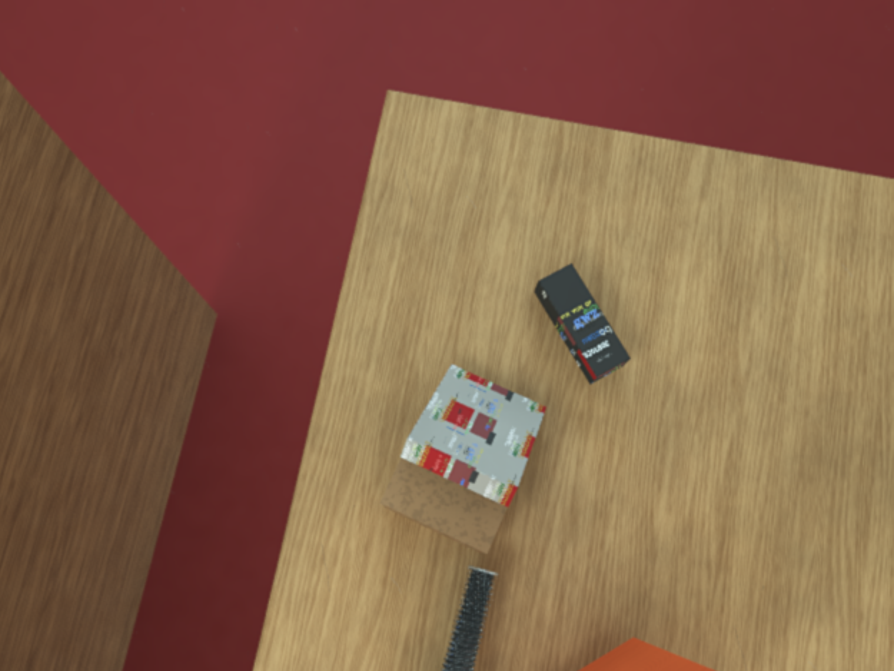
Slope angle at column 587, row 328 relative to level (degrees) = 0
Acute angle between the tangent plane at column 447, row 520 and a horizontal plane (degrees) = 0
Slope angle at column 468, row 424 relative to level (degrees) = 45
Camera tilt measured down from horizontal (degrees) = 76
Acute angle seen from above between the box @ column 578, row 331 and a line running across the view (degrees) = 61
